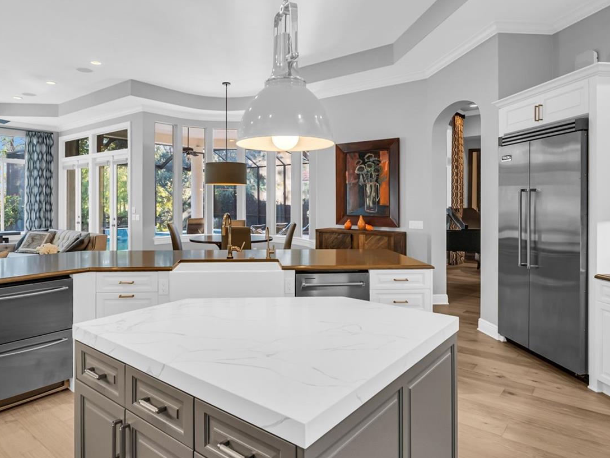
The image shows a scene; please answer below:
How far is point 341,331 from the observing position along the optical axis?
60.6 inches

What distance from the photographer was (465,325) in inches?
181

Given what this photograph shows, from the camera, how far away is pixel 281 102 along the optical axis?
1848mm

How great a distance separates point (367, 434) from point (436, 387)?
0.51 m

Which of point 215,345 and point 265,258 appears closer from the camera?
point 215,345

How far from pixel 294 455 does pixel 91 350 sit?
0.90 meters

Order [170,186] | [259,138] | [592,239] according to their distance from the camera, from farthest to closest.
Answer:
[170,186] > [592,239] > [259,138]

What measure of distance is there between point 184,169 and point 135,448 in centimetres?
661

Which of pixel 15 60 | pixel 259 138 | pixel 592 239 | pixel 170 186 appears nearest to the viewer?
pixel 259 138

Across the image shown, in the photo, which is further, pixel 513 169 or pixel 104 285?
pixel 513 169

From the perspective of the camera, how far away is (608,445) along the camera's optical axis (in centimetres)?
244

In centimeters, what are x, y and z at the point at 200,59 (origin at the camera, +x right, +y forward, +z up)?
(-137, 525, 221)

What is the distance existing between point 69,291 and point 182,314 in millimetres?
1537

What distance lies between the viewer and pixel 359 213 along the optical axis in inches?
227

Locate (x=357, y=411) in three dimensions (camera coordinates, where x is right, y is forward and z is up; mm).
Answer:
(128, 1102, -463)

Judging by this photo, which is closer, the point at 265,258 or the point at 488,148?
the point at 265,258

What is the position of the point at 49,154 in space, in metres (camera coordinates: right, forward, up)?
(-5.50, 8.48, 1.60)

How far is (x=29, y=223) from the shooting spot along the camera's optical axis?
328 inches

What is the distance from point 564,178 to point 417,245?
2282 millimetres

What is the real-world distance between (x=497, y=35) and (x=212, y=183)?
141 inches

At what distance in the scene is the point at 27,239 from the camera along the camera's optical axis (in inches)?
267

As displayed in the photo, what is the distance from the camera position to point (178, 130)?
7256 millimetres

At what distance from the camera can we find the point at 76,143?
27.3ft
